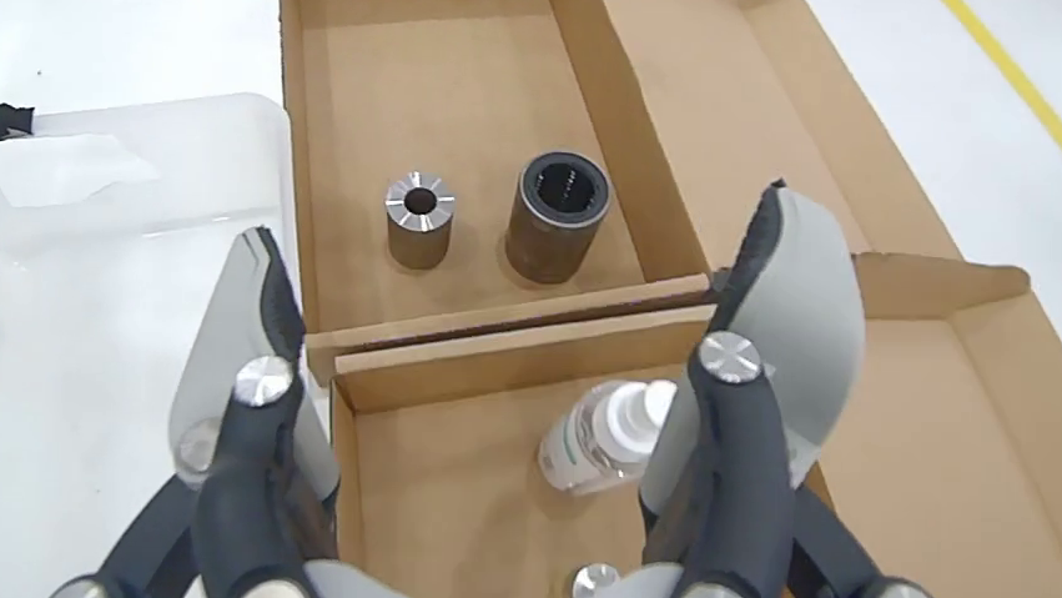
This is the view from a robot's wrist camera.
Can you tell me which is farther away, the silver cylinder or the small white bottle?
the silver cylinder
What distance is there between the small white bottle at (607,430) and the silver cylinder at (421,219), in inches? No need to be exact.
roughly 6 inches
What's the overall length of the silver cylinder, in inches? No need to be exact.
roughly 2 inches
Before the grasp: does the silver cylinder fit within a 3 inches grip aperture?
yes
